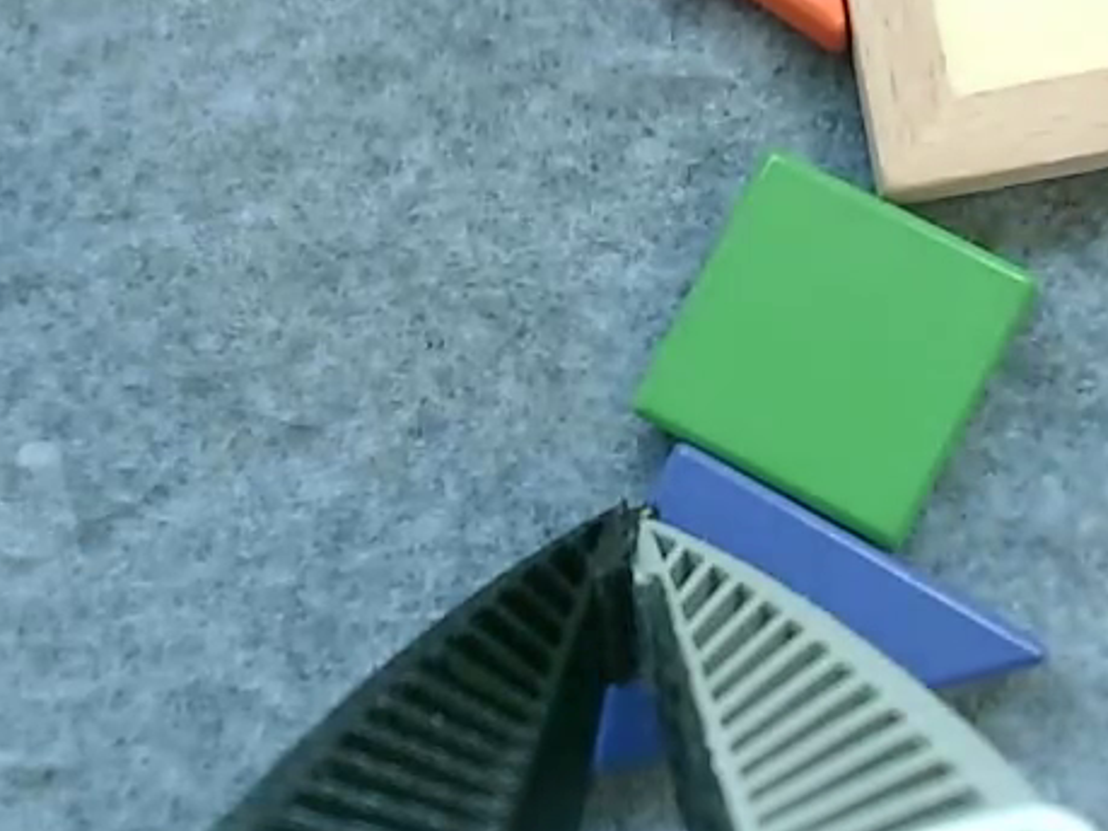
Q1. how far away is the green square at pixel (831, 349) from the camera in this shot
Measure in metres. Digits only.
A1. 0.125

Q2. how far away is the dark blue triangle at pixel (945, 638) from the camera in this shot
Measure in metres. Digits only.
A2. 0.121

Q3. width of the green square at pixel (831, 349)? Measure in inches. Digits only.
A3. 1.4

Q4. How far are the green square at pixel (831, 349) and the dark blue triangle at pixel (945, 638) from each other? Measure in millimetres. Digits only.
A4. 35

